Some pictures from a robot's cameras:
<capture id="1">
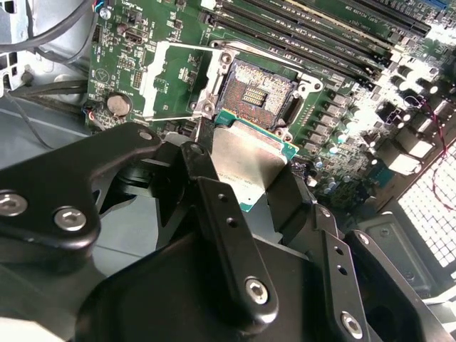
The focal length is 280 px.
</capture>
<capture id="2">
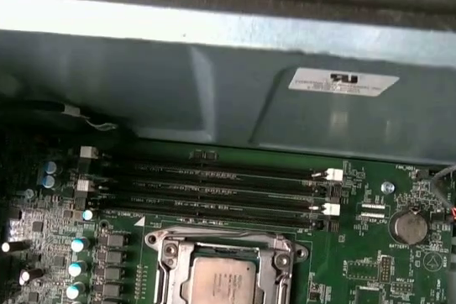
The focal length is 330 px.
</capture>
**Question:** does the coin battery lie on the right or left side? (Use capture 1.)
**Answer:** left

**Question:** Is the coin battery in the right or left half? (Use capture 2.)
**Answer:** right

